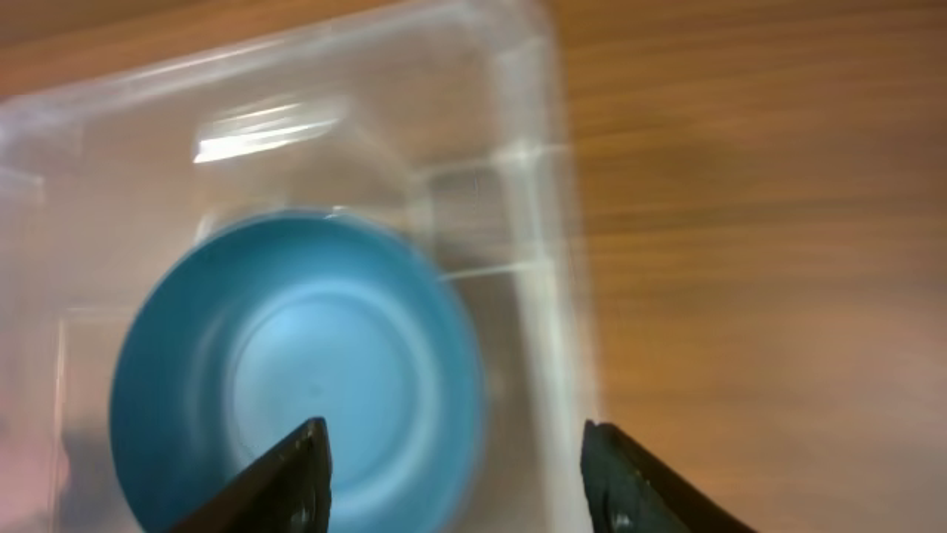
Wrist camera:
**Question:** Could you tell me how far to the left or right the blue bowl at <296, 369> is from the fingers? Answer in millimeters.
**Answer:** 114 mm to the left, roughly.

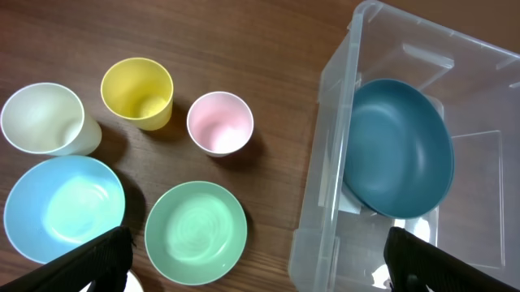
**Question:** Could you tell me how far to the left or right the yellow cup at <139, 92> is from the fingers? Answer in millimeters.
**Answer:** 165 mm to the left, roughly.

